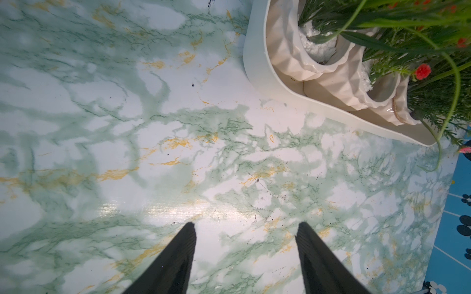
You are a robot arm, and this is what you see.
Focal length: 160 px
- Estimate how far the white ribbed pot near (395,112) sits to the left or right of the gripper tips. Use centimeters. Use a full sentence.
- The lateral move that lines the hand up with the white ribbed pot near (395,112) is 21.5 centimeters to the right.
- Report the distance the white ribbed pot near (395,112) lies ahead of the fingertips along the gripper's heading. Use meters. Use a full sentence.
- Moving straight along its axis, the tool tip reaches the level of the white ribbed pot near (395,112) after 0.161 meters.
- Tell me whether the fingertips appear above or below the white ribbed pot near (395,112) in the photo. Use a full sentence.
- The fingertips appear below the white ribbed pot near (395,112) in the photo.
